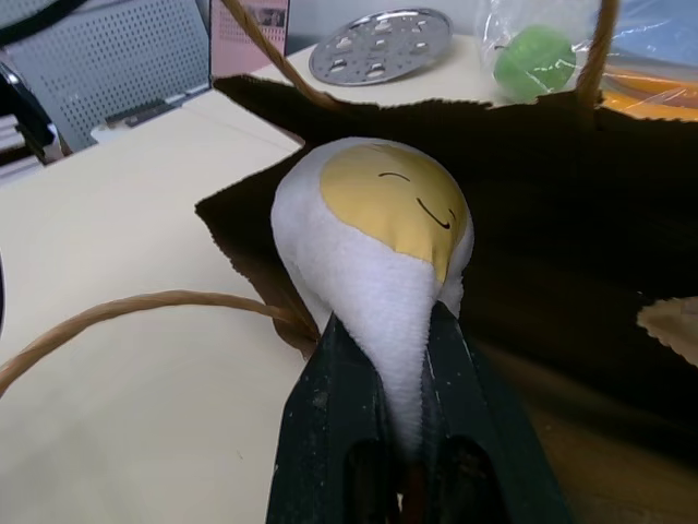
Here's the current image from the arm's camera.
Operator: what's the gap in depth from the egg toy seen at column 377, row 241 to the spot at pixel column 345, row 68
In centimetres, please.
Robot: 52.5
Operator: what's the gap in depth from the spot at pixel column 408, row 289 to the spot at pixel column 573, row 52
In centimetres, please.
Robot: 33.1
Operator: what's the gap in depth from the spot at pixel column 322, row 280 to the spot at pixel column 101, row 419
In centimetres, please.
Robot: 16.6
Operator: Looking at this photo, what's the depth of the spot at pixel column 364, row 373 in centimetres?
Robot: 6.4
